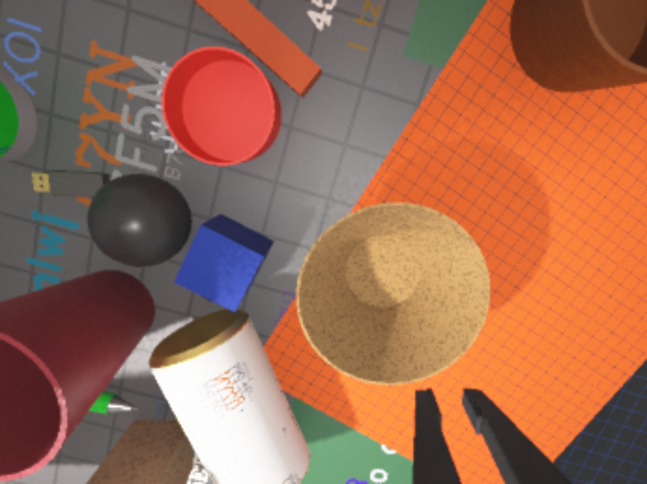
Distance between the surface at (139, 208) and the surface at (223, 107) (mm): 81
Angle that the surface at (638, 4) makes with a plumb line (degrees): 87
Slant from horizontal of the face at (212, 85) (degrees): 0
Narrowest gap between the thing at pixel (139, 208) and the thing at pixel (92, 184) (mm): 12
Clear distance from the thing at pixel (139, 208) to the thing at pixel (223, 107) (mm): 24
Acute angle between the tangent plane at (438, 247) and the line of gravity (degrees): 28
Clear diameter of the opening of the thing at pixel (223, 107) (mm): 60
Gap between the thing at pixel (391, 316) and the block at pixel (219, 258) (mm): 28
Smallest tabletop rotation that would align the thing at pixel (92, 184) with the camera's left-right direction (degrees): 2
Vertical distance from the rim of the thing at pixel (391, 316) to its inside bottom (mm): 52
